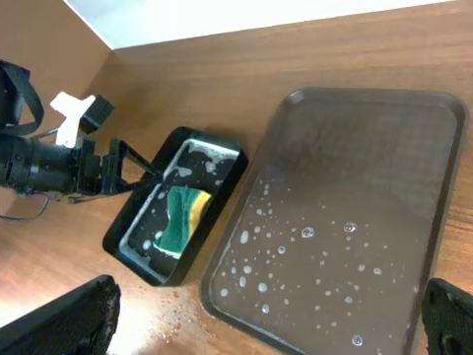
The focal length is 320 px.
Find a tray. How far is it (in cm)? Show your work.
Pixel: (321, 265)
Edge pixels: (240, 193), (440, 240)
Size in pixels = sqrt((440 - 240)^2 + (240 - 193)^2) = 205 px
Actual size ≈ 29.8 cm
Distance = focal length * actual size / size in pixels = 320 * 29.8 / 205 = 46.5 cm
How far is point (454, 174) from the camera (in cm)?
41.0
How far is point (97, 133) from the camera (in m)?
0.835
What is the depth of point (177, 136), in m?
0.649
